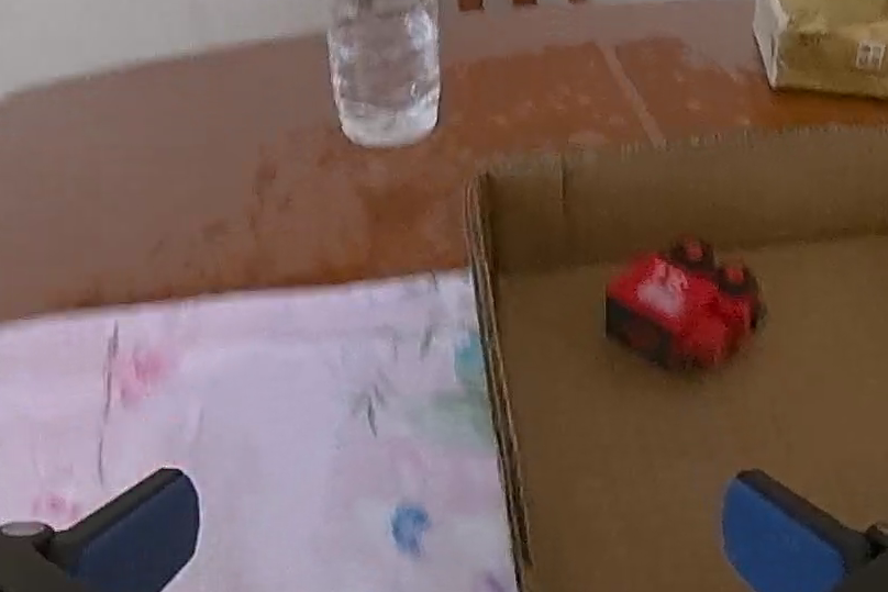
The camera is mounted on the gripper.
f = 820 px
Input: Would the robot find the red toy too wide for its fingers, which open to 0.1 m? (yes/no)
Output: no
Input: Right or left: which way would the red toy need to move to be horizontally centred in the frame?
Output: left
